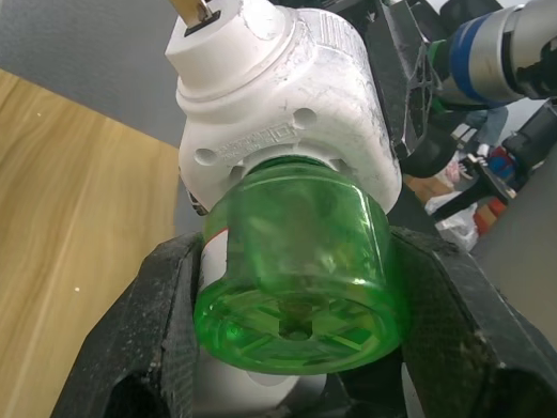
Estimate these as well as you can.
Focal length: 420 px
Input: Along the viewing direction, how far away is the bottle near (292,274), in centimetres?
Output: 7.8 cm.
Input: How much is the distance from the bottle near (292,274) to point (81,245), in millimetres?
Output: 371 mm.
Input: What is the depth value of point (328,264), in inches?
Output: 3.1 in.
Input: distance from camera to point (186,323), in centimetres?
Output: 7.2 cm.
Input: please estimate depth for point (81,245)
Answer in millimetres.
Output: 395 mm.
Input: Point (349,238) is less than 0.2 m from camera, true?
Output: Yes.
